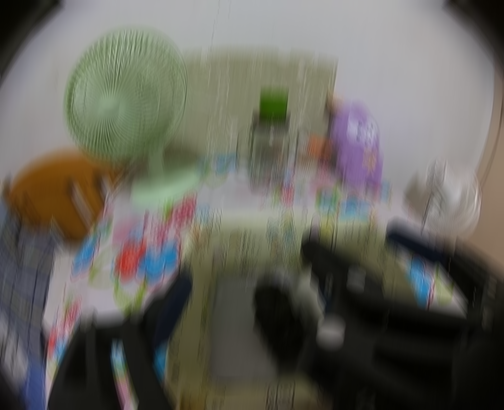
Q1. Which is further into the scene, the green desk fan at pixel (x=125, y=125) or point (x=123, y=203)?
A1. point (x=123, y=203)

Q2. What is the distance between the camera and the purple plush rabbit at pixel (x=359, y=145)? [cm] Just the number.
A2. 36.7

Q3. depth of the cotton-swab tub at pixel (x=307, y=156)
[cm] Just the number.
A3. 41.7

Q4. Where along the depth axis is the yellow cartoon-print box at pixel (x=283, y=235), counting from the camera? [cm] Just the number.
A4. 18.6

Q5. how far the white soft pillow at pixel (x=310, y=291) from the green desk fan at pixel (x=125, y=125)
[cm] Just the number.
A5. 30.5

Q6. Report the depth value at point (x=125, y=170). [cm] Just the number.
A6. 43.4

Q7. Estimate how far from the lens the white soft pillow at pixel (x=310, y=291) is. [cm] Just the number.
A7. 17.0

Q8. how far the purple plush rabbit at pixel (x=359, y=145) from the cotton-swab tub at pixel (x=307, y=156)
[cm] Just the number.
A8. 12.7

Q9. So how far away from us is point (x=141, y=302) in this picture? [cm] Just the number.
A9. 20.0

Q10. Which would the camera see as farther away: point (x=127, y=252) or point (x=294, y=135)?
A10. point (x=294, y=135)

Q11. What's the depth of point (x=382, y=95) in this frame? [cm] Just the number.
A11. 37.2

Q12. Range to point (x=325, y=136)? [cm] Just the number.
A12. 46.5

